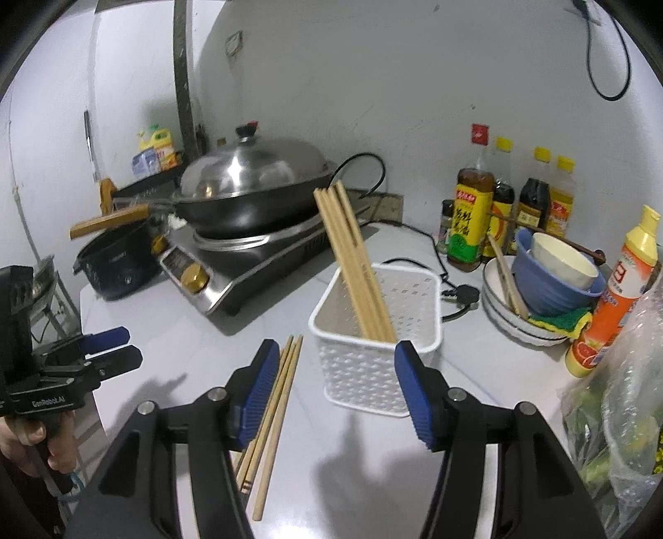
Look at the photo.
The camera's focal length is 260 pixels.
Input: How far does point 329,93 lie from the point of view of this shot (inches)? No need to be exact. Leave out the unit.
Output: 21
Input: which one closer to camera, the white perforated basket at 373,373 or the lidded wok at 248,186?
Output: white perforated basket
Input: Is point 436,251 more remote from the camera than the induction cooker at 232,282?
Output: yes
